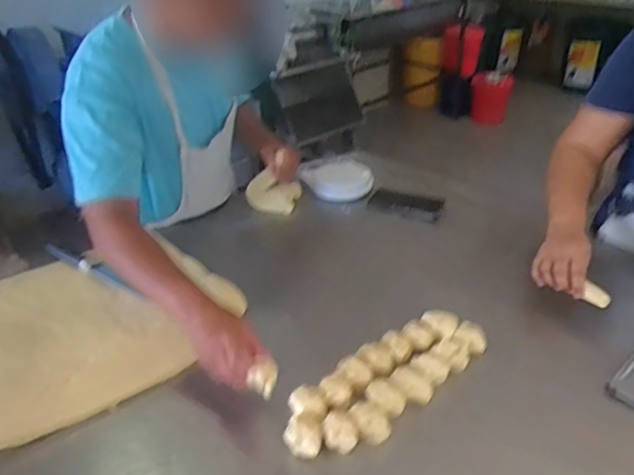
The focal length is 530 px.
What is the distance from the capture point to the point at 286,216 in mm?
1232

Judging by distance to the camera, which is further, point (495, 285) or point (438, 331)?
point (495, 285)

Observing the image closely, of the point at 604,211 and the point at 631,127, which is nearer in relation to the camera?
the point at 631,127

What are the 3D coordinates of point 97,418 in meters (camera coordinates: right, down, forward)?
(-0.312, 0.258, 0.748)

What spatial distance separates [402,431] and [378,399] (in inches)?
2.00

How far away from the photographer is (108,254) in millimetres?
972

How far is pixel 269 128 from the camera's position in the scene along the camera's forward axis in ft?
8.615

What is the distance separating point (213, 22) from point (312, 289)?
51.8 centimetres

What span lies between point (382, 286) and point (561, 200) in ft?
1.161

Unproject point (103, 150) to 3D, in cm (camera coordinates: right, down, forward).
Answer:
(-34.9, -14.3, 86.1)

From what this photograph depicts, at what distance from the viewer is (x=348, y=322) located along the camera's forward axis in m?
0.842

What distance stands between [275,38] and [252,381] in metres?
0.773

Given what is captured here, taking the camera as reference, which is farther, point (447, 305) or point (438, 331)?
point (447, 305)

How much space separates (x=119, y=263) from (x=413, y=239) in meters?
0.573

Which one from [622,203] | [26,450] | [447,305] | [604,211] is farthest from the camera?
[604,211]

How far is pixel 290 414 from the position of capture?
2.358 feet

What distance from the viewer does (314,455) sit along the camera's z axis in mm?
668

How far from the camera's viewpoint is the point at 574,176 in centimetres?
96.0

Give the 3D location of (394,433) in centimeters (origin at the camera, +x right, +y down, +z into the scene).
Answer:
(10.3, 26.1, 70.1)

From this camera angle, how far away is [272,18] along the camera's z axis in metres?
1.099

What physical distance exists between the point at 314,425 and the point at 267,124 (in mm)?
2073

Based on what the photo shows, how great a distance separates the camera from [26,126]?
2.438 meters

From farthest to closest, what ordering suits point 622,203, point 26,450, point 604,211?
point 604,211
point 622,203
point 26,450
